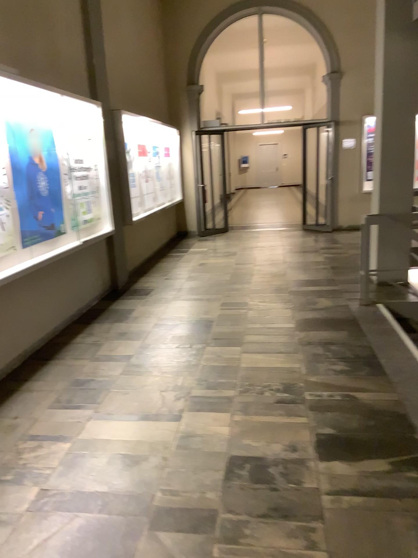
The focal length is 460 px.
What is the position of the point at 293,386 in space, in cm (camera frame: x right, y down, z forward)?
(58, 76, 312)

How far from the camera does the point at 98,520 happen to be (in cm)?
201

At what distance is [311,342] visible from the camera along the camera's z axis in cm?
385

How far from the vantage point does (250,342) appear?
12.8 feet

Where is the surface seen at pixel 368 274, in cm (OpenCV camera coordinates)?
(171, 2, 495)

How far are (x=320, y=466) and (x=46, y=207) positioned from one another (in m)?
3.18

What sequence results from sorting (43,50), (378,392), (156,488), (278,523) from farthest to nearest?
(43,50) > (378,392) > (156,488) > (278,523)

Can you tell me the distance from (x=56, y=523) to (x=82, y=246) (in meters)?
3.27

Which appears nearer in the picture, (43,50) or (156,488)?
(156,488)

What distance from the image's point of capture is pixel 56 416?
2.88m

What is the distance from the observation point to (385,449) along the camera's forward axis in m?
2.40

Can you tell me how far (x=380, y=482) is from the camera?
217 cm

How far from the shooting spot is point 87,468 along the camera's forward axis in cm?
236

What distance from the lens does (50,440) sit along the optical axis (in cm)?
263

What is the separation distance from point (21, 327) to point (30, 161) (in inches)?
55.0

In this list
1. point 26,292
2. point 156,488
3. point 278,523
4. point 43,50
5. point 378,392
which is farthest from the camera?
point 43,50

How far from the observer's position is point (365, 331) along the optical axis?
4.02m

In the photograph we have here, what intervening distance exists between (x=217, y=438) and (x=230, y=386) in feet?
2.02

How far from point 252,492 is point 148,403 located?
41.2 inches

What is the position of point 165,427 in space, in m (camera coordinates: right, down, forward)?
(-0.25, 0.90, 2.70)

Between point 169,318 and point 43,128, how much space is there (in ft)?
6.91

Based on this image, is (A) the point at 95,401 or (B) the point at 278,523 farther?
(A) the point at 95,401
